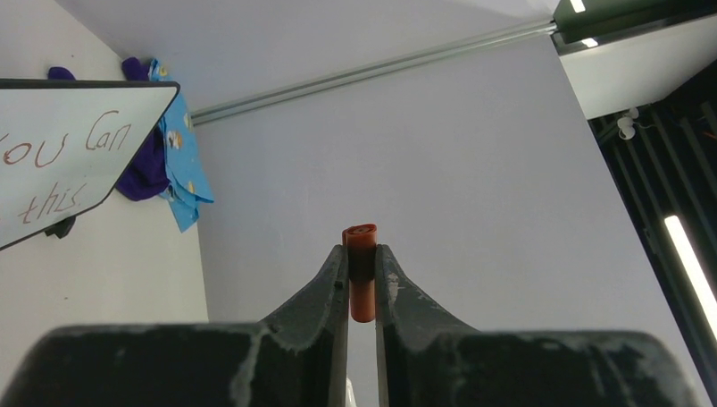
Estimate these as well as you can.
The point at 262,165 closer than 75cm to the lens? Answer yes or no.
no
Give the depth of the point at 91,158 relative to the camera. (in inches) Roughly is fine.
16in
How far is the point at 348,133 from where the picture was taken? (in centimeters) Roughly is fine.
94cm
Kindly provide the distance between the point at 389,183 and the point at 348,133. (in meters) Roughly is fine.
0.16m
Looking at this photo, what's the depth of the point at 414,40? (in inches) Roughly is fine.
36in
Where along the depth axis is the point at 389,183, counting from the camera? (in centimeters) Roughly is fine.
90cm
